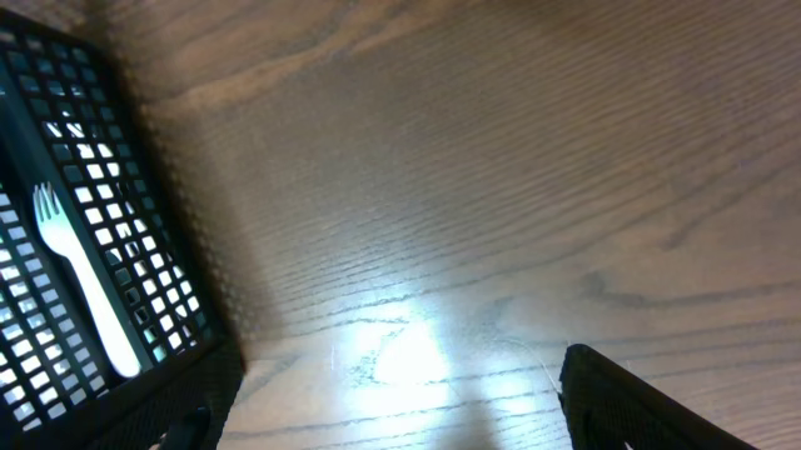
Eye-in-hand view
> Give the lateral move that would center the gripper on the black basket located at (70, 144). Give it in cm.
17.7 centimeters left
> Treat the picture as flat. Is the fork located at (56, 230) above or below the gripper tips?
Above
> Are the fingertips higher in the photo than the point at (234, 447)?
Yes
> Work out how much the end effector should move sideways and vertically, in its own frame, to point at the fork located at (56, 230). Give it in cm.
24.2 centimeters left and 5.2 centimeters down
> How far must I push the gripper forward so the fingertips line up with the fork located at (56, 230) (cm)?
Around 18.4 centimeters
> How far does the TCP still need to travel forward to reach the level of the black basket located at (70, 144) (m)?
Around 0.142 meters
